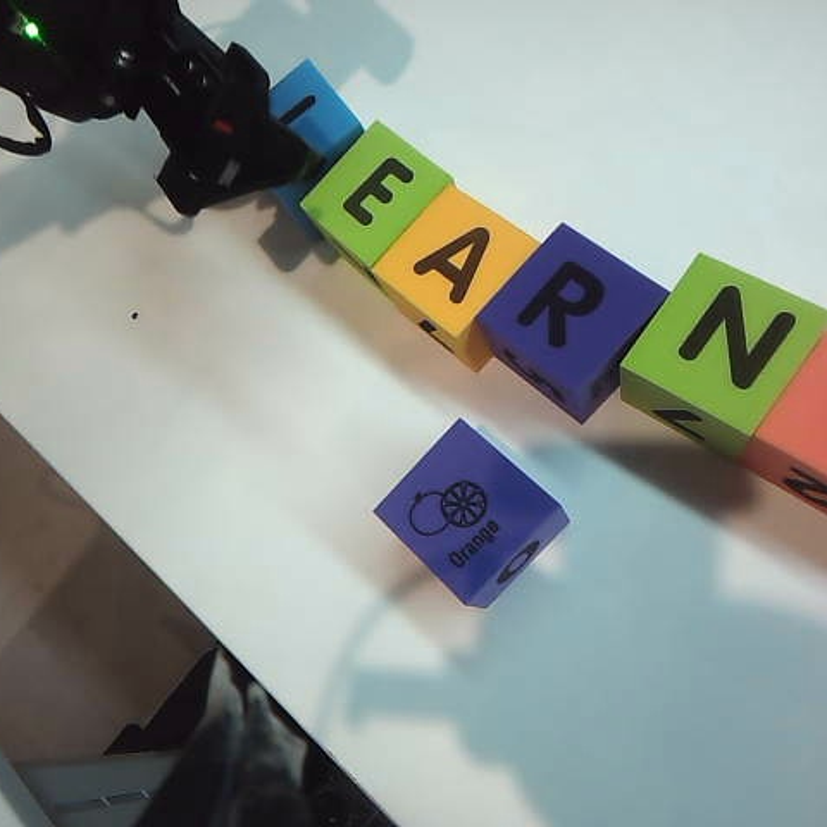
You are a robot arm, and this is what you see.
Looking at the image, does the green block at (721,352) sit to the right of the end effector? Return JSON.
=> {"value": true}
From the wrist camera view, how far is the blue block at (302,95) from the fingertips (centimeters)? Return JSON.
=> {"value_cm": 33.1}
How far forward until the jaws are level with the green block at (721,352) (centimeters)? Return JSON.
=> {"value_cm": 19.6}
